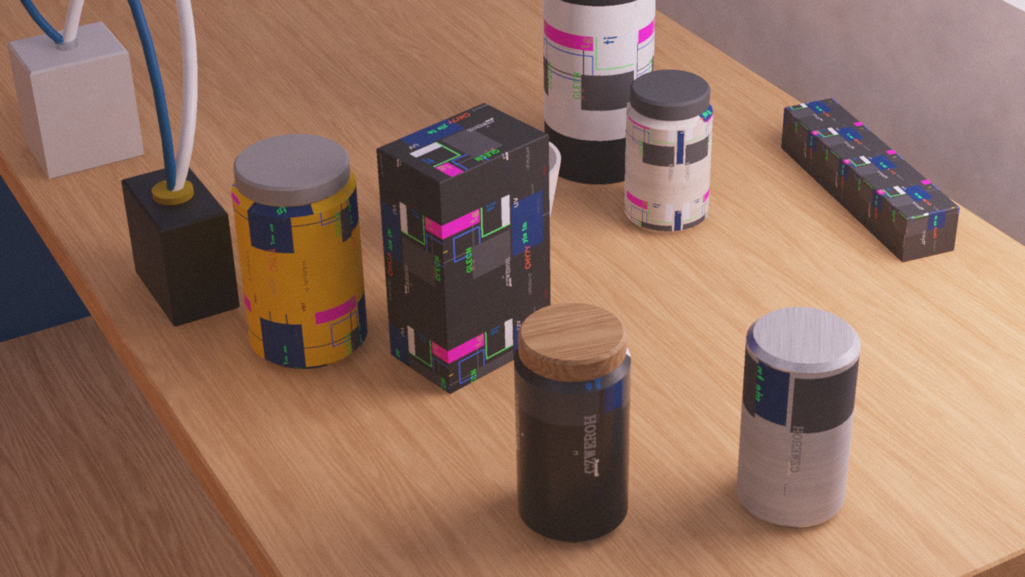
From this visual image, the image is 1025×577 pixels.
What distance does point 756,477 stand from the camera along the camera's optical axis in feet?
3.465

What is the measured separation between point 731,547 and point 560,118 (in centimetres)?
46.4

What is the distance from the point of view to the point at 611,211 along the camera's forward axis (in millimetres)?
1387

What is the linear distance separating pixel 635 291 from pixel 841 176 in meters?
0.208

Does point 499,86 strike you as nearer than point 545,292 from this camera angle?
No

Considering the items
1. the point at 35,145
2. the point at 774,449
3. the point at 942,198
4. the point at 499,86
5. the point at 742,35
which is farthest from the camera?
the point at 742,35

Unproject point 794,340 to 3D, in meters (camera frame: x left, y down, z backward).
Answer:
(-0.163, 0.030, -1.021)

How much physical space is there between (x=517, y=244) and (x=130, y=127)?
441 mm

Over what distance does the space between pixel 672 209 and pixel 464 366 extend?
0.243 m

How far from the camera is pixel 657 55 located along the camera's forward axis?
5.321 feet

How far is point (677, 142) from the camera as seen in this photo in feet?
4.290

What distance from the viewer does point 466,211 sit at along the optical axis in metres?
1.127

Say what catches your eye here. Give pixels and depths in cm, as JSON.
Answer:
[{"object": "jar", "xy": [668, 151], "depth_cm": 131.1}]

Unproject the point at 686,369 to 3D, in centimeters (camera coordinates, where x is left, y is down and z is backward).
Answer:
(-11.9, 5.5, -120.8)

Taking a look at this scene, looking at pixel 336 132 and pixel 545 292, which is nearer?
pixel 545 292

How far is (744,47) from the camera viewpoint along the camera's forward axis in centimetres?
171.8

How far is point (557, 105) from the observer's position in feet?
4.600

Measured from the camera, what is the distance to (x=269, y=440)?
1151 mm
